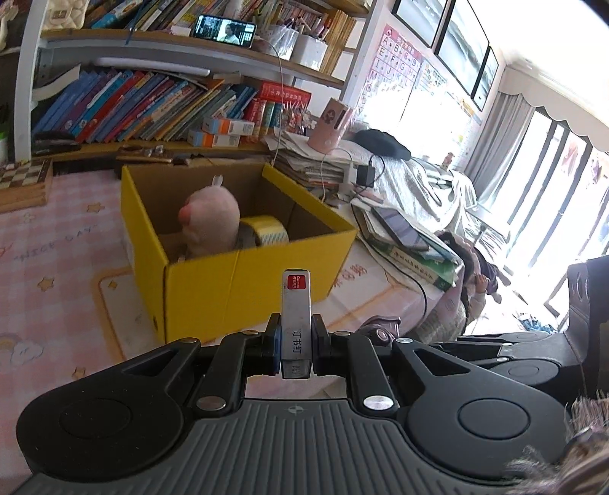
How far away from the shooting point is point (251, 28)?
55.2cm

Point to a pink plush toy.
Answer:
(211, 219)

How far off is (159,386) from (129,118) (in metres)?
0.748

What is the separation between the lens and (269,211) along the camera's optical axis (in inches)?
18.57

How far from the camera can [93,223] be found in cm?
38.2

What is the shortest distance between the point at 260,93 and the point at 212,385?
2.998 ft

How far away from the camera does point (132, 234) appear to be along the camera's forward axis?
0.289 m

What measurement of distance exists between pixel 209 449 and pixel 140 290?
31.1 centimetres

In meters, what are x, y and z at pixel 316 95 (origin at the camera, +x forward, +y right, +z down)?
(1.080, 0.097, -0.673)

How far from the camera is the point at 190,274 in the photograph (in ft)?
0.705

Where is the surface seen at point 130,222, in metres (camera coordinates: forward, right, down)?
(0.292, -0.190, -0.036)

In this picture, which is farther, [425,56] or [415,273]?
[425,56]

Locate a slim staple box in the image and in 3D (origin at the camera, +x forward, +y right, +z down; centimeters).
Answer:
[296,324], at (12.1, 0.1, 3.1)

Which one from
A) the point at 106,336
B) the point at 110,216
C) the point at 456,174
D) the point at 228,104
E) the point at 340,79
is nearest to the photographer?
the point at 106,336

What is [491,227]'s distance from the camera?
1.792 meters

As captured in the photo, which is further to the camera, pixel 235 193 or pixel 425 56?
pixel 425 56

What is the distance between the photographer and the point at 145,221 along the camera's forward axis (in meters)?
0.231

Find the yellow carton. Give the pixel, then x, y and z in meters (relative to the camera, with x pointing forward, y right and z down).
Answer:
(244, 282), at (0.265, -0.047, 0.027)

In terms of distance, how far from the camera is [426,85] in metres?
1.577

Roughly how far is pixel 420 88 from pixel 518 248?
9.535 feet
